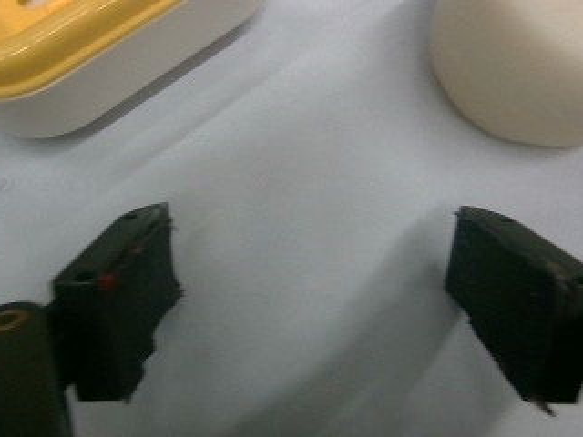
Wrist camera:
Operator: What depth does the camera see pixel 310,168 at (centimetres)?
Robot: The camera is 11.5 cm from pixel 310,168.
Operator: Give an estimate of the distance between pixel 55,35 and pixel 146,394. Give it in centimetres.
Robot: I get 8.7 cm.
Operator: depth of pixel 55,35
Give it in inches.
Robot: 3.3 in.
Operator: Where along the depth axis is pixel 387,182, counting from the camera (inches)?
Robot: 4.5 in, roughly.
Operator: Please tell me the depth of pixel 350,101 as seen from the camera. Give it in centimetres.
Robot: It's roughly 12.2 cm from the lens.
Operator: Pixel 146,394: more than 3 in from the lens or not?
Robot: Yes.
